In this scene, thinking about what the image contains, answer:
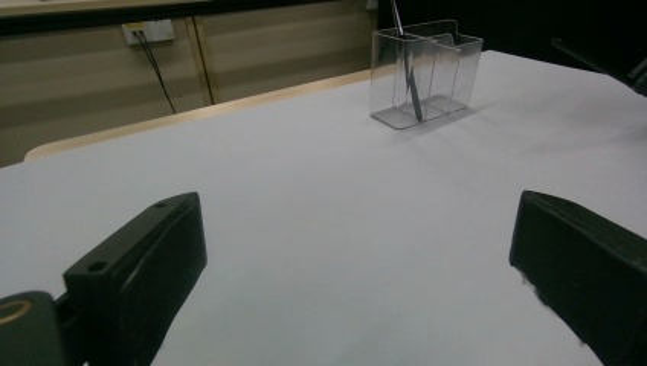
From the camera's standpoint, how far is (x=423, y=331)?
0.183m

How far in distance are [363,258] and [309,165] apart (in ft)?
0.429

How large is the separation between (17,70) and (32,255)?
1240 mm

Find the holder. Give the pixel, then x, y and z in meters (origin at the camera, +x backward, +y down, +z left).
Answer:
[434,73], at (-0.371, -0.123, -0.123)

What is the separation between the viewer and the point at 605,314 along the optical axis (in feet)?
0.222

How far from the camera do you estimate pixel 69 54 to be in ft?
3.744

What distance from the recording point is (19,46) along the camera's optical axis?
106.4 centimetres

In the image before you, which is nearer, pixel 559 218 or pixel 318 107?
pixel 559 218

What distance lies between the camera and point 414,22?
4.285ft

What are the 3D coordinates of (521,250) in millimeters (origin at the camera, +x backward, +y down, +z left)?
(-91, 19, -54)

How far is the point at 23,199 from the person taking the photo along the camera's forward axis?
0.299m

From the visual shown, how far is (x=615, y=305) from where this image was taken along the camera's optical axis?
0.065 meters

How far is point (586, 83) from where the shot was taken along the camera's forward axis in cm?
49.4

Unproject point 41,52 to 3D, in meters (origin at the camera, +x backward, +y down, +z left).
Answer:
(-1.101, -0.439, 0.945)

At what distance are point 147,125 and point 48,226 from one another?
0.804 ft

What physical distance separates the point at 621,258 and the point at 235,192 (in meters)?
0.270

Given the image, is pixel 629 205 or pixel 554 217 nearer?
pixel 554 217

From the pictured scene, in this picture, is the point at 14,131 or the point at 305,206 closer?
the point at 305,206
